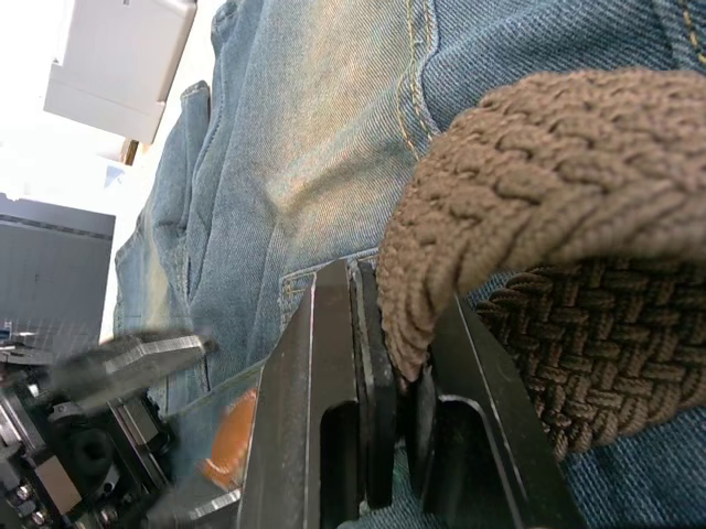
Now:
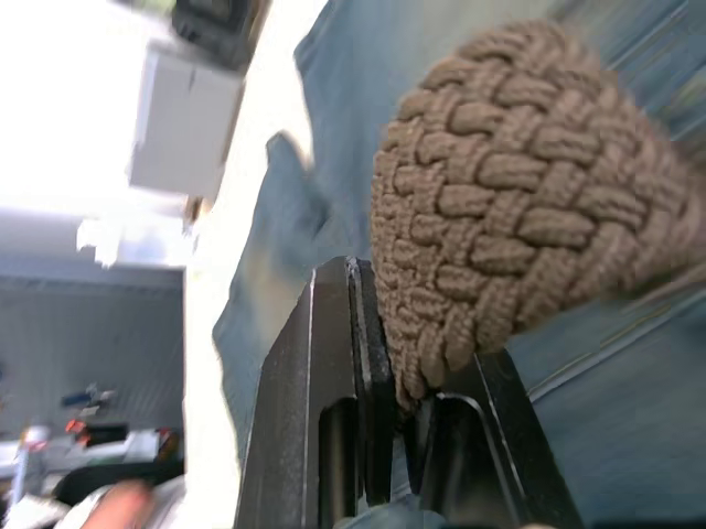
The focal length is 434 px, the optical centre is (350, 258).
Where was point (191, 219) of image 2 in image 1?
[125, 163]
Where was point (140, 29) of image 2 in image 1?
out of view
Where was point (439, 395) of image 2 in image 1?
on the gripper
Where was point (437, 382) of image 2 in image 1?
on the gripper
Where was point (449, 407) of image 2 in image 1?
on the gripper
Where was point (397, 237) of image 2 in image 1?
moved
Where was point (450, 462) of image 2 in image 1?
on the gripper
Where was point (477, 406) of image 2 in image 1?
on the gripper
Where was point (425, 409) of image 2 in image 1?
on the gripper
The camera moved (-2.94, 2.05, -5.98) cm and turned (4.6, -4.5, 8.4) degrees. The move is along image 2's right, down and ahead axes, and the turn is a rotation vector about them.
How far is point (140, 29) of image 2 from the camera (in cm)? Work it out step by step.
Match in image 1: out of view, so can't triangulate
Depth: about 58.1 cm
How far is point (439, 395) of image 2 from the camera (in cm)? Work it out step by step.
Match in image 1: it moves with the camera, so can't triangulate
Depth: about 5.8 cm
